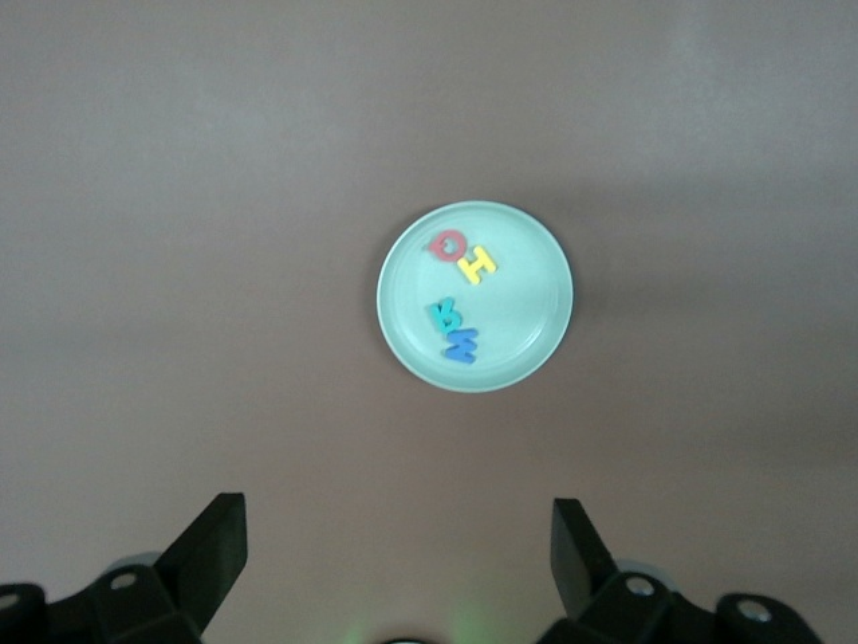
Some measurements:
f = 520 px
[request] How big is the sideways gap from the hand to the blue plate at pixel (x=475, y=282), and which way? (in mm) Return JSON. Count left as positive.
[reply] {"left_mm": -53}
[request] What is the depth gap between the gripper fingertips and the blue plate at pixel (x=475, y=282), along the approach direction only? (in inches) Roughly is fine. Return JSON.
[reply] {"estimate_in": 15}
